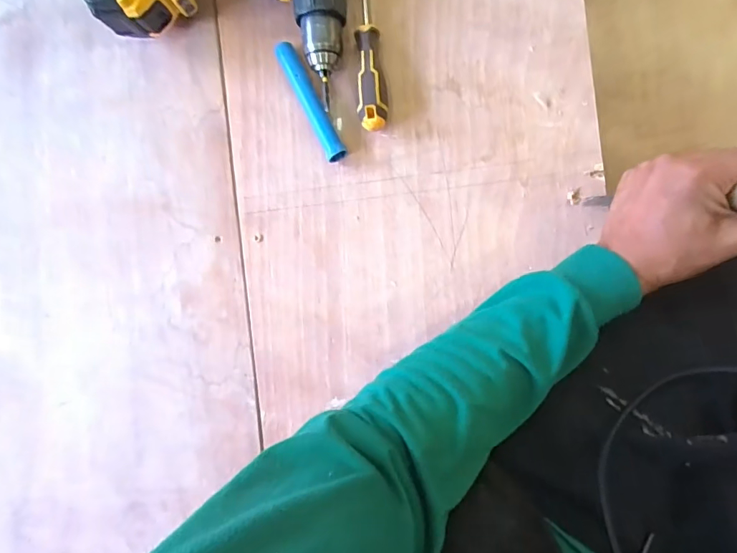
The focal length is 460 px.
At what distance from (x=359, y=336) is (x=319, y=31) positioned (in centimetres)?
31.5

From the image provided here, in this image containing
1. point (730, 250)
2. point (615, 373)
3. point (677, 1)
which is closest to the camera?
point (730, 250)

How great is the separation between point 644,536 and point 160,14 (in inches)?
25.27

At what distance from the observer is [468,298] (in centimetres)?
47.7

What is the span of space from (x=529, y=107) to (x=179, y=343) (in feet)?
1.504

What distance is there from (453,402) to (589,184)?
0.290 meters

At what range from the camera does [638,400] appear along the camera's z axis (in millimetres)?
340

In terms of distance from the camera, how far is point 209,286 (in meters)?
0.523

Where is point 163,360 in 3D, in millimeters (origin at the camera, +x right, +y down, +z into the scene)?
(-226, 94, 527)

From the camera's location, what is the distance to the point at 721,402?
35.5 centimetres

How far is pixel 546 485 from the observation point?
1.112ft

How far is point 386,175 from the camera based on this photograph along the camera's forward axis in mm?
493

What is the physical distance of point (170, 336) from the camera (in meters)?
0.529

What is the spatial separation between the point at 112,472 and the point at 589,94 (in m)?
0.661

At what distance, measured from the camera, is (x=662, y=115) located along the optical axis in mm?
885

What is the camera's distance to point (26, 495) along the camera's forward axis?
557mm

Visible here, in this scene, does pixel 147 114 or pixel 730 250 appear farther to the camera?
pixel 147 114

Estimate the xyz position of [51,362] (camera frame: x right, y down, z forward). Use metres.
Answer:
(-0.363, 0.100, 0.554)

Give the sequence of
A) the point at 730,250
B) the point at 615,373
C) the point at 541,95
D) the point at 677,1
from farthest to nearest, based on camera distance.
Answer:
1. the point at 677,1
2. the point at 541,95
3. the point at 615,373
4. the point at 730,250

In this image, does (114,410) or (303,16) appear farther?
(114,410)

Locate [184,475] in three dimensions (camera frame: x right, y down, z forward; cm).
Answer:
(-20.1, 21.9, 51.8)

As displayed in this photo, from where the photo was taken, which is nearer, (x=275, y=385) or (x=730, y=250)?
(x=730, y=250)

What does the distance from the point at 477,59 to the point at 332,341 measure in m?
0.338
